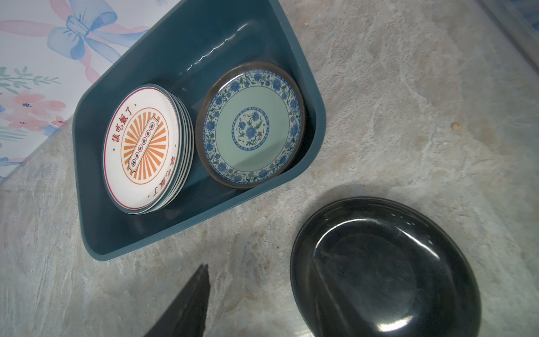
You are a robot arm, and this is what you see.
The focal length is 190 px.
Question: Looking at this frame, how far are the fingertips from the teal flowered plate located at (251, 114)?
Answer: 19.4 cm

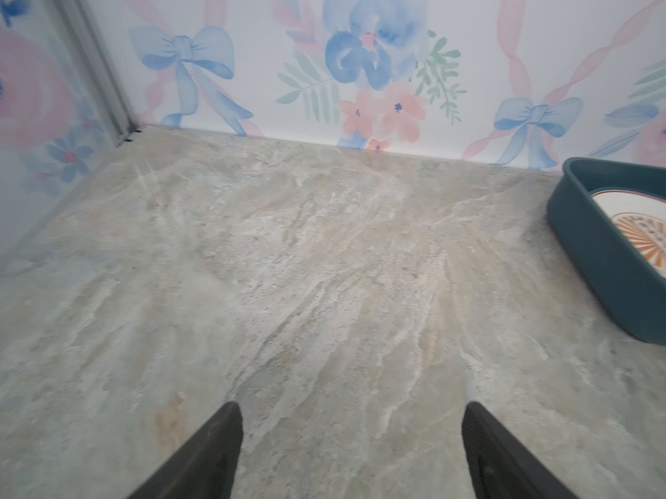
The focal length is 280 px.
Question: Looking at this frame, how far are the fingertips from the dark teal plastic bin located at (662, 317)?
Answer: 32.4 cm

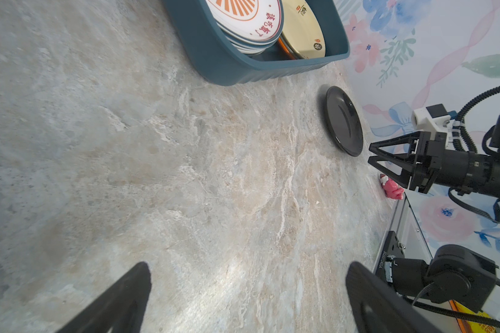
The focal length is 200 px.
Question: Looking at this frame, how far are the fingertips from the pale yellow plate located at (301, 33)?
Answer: 42.8 cm

